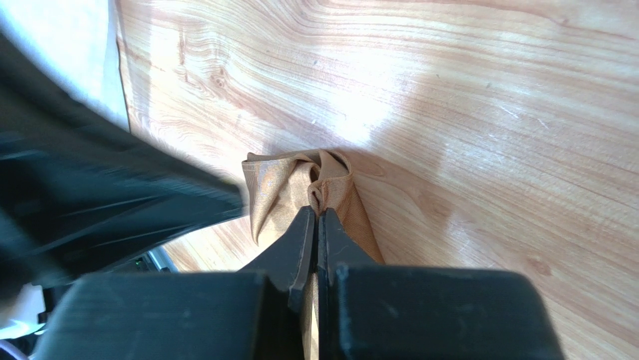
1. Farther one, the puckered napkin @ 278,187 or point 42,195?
That would be the puckered napkin @ 278,187.
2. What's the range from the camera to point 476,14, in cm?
Roughly 13.8 cm from the viewpoint.
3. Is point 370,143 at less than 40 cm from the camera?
yes
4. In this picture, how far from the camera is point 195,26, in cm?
Depth: 32.2 cm.
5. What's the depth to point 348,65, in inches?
The camera is 7.5 in from point 348,65.
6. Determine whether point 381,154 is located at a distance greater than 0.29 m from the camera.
no
